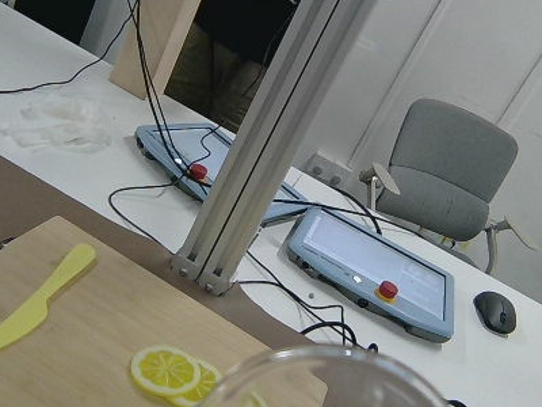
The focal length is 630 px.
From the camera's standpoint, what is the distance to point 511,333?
1.173m

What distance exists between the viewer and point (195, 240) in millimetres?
670

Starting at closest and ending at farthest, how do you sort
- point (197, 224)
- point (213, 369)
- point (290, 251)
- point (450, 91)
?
point (213, 369)
point (197, 224)
point (290, 251)
point (450, 91)

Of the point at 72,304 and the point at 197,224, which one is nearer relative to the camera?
the point at 72,304

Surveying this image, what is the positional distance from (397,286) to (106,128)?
0.587 metres

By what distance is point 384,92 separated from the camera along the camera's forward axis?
98.39 inches

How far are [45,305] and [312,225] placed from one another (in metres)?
0.630

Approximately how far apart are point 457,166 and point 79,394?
1.877 meters

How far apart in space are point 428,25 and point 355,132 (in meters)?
0.517

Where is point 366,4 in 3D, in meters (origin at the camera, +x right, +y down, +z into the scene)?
(0.085, -0.176, 0.546)

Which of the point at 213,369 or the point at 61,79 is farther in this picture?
the point at 61,79

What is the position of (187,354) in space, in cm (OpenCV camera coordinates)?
(-7.4, 13.3, 56.3)

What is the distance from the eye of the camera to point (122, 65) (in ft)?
4.309

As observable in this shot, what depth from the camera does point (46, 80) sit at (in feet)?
3.949

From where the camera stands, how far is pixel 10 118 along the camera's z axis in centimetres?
102.7

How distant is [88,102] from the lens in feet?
3.659

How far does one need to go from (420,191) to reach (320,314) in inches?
50.05

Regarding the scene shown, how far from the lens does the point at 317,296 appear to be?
98.6cm

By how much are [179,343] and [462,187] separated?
1.798 m

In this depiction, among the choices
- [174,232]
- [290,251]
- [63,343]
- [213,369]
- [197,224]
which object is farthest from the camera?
[290,251]

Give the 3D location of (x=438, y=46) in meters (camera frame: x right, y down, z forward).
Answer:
(0.643, -0.602, 2.380)

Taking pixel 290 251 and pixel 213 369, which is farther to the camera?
pixel 290 251

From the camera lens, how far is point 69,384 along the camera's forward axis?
493 millimetres
